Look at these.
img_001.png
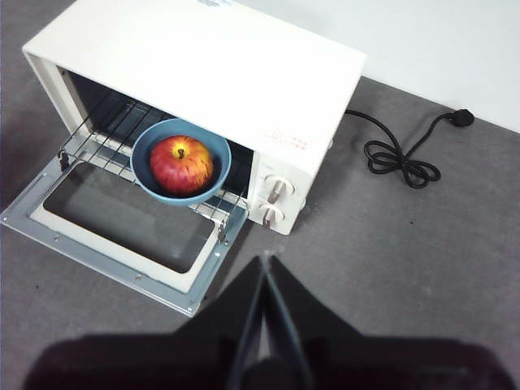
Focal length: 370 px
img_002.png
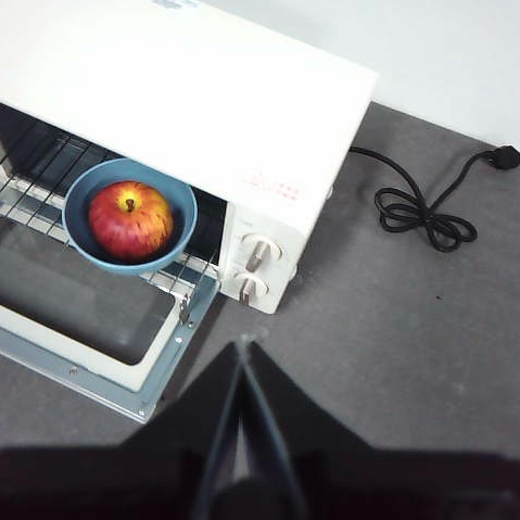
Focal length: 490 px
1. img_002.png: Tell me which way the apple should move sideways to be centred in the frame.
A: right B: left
A
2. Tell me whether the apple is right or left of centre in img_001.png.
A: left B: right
A
